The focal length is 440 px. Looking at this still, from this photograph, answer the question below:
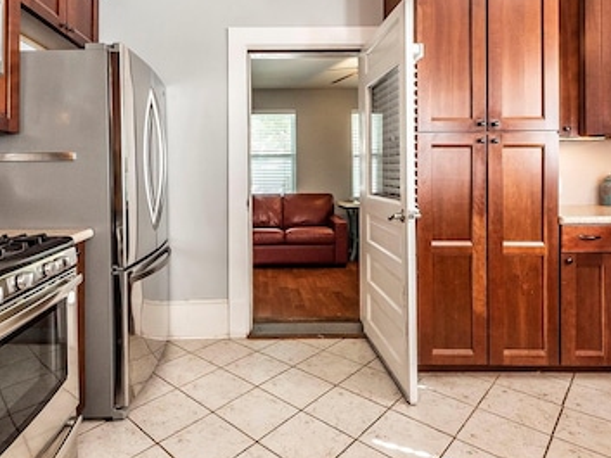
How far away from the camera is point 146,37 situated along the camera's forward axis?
264cm

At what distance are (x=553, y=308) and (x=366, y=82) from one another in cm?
161

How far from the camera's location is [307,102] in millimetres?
6318

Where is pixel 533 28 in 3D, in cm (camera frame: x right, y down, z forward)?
(116, -106, 238)

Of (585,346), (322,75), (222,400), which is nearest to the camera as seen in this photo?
(222,400)

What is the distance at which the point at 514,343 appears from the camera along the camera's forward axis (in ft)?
8.49

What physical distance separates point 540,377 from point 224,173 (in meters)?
2.09

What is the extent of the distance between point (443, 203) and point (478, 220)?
194mm

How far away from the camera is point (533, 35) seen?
7.83ft

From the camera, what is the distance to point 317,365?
261cm

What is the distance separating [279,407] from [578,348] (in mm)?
1633

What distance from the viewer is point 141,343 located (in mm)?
2059

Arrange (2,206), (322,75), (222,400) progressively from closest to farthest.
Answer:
1. (2,206)
2. (222,400)
3. (322,75)

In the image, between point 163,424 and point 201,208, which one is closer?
point 163,424

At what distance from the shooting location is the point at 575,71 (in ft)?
8.95

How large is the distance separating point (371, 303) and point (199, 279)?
3.62 ft

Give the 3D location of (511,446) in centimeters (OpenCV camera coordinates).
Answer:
(78, 84, 200)

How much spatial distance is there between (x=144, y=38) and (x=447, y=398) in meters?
2.70

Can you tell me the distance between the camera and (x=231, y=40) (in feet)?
8.92

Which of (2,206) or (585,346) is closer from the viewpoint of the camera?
(2,206)

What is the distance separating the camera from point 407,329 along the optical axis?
86.2 inches

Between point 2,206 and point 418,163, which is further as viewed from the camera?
point 418,163

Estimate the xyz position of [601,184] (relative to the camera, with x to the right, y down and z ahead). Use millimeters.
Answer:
(1846, -321, 3129)
